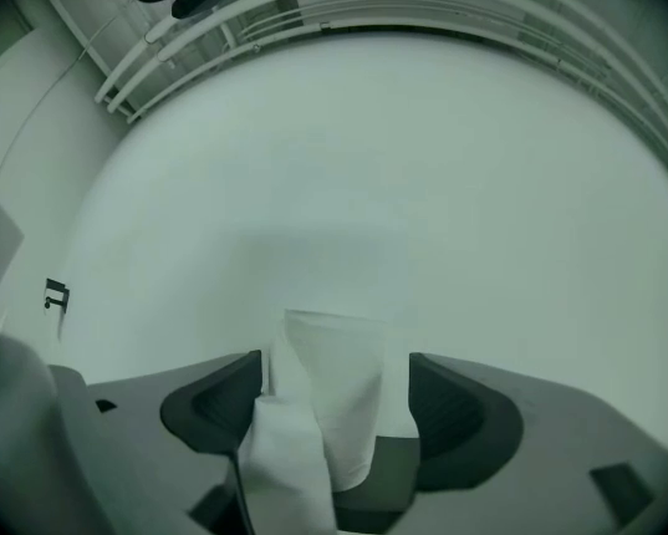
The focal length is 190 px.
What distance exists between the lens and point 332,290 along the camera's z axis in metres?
0.187

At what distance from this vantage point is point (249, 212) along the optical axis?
239mm

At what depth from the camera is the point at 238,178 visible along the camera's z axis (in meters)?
0.270

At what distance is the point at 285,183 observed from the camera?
245 mm

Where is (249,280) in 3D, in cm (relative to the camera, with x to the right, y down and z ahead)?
(-9.7, 1.6, 20.6)

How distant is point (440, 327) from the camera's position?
0.159 m

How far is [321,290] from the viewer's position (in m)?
0.189

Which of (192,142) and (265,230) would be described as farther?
(192,142)

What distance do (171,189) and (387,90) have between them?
1.714 feet

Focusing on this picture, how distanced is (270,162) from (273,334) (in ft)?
0.837

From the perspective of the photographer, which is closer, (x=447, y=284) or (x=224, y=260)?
(x=447, y=284)

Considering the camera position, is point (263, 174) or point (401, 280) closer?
point (401, 280)

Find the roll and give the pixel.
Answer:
(341, 370)

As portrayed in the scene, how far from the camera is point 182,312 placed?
8.27 inches

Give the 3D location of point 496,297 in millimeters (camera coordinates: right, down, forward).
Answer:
(165, 33, 156)

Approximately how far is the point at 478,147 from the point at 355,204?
9.03 inches

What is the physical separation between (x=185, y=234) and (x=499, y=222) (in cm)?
44.3

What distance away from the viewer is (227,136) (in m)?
0.336
